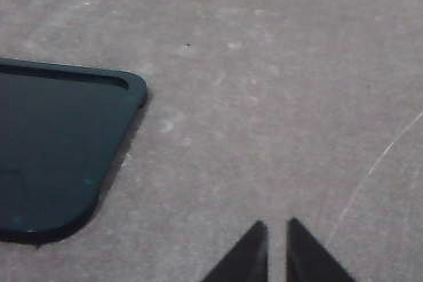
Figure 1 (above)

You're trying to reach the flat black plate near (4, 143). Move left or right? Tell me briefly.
left
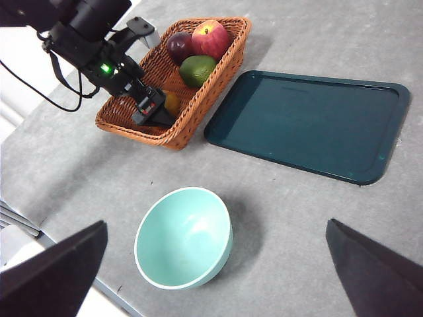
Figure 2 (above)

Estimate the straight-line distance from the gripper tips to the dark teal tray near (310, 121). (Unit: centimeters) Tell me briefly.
About 34.3 cm.
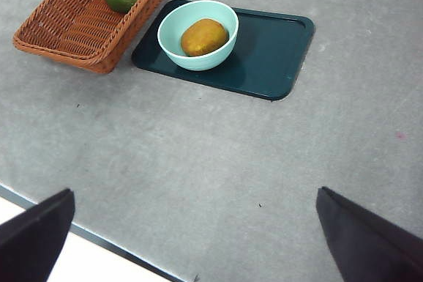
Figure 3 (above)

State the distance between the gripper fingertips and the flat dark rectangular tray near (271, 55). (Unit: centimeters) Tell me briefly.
Estimated at 41.4 cm.
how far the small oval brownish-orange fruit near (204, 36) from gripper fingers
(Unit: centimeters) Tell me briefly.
Estimated at 39.5 cm.
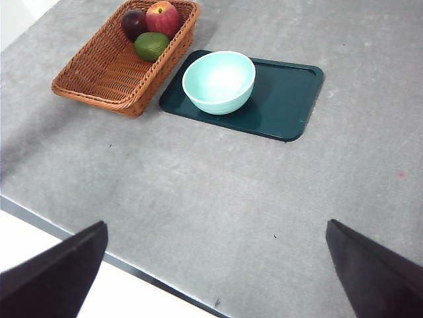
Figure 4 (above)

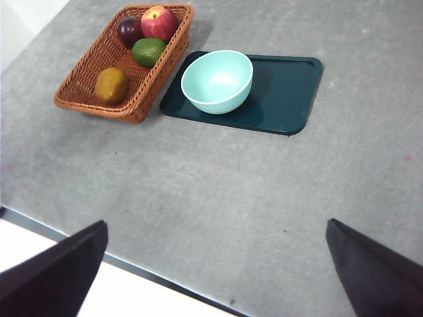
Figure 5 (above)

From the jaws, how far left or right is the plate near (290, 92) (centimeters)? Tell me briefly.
Should be 12.4 cm to the right.
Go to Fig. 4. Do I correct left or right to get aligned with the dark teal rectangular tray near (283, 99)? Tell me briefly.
Right.
